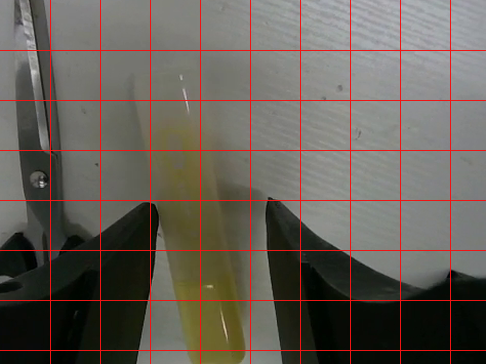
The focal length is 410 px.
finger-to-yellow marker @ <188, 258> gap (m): 0.02
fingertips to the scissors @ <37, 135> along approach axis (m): 0.02
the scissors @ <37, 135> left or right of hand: left
